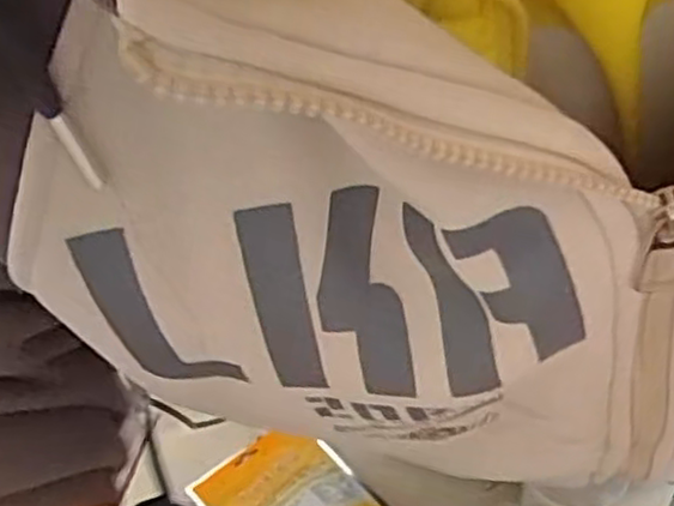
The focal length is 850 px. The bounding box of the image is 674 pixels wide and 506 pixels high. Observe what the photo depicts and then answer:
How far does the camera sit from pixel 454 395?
0.25 meters

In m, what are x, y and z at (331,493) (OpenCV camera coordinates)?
(-0.004, 0.192, 0.660)

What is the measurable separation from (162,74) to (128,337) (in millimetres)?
117

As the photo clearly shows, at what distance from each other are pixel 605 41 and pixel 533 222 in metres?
0.05

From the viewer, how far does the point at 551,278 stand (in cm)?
22.6

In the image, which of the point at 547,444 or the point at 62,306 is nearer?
the point at 62,306

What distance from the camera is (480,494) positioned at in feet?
2.17

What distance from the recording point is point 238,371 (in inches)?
10.46

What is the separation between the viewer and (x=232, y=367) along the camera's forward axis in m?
0.26

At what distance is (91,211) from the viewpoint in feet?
0.74

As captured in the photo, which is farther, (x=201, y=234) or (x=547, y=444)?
(x=547, y=444)

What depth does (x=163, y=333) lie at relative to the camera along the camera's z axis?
25.3cm

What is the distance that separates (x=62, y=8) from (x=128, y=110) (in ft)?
0.09

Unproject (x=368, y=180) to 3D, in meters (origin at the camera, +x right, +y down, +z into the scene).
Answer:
(0.009, -0.019, 0.236)

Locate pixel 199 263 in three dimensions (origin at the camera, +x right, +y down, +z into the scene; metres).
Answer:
(-0.037, 0.004, 0.236)

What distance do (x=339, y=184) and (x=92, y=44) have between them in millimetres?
70

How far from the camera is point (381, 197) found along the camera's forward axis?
23.8 cm

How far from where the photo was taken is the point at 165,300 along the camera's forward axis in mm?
243

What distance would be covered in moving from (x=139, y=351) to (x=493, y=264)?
4.43 inches

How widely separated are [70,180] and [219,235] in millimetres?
40
